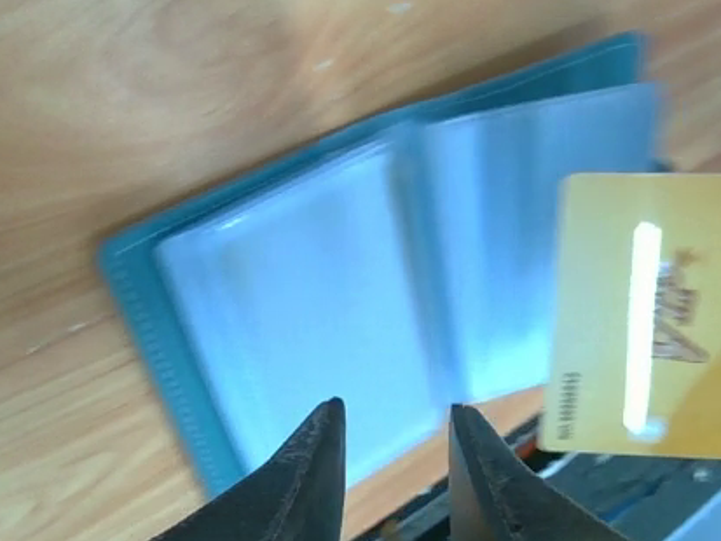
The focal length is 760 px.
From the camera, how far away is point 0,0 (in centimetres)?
14.2

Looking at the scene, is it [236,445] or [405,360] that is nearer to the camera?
[236,445]

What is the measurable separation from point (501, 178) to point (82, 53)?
0.336 ft

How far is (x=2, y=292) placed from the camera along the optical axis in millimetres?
160

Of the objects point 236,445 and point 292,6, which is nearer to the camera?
point 292,6

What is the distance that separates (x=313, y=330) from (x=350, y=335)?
0.039 feet

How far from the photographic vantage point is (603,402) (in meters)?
0.19

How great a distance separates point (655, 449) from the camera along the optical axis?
195mm

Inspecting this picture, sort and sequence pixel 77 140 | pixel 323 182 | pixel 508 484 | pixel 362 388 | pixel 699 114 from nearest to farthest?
pixel 508 484 < pixel 77 140 < pixel 323 182 < pixel 362 388 < pixel 699 114

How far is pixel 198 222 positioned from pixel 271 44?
0.140 ft

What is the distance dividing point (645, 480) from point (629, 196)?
0.25 meters

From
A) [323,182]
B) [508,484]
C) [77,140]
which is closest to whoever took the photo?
[508,484]

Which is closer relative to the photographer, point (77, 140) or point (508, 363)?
point (77, 140)

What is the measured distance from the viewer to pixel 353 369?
207 millimetres

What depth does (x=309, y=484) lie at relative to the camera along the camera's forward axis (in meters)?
0.10

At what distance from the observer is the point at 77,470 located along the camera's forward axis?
0.604ft

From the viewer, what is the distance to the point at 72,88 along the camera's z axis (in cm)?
15.4

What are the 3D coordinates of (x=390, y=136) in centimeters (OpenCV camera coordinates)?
(0.8, -3.3, 19.0)

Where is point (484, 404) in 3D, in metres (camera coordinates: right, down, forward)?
(0.044, 0.047, 0.262)

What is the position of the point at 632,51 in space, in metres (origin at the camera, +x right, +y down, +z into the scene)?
(0.077, -0.062, 0.214)

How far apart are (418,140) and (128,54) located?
0.07 meters

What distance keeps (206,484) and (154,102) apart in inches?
3.95

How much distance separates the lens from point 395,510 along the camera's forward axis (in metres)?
0.27
